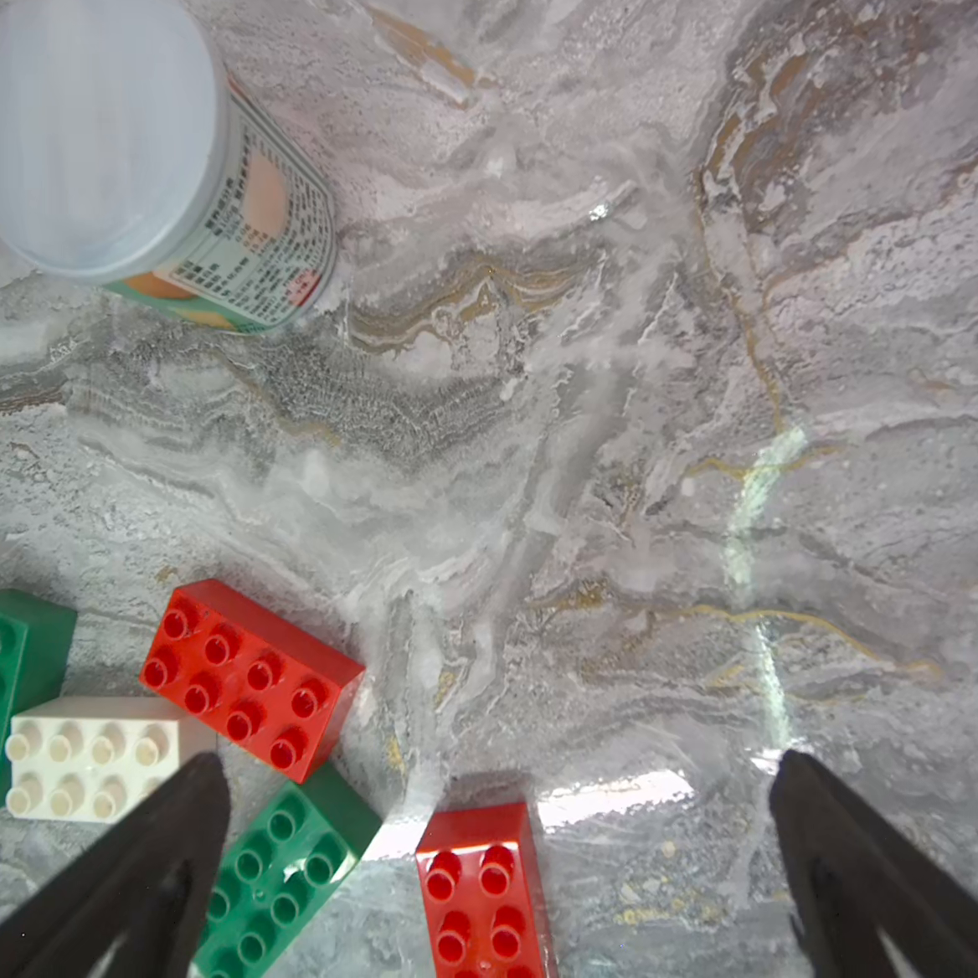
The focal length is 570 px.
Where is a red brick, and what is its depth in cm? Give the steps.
Location: (477, 887)
Edges: (424, 907), (540, 888)
Size in the image = √((540 − 424)² + (907 − 888)²) = 118 px
Actual size ≈ 3.4 cm
Depth = focal length × actual size ÷ size in the image = 570 × 3.4 ÷ 118 = 16.4 cm
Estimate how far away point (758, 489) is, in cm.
17.0
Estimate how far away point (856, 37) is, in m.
0.17
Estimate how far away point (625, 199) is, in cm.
18.0
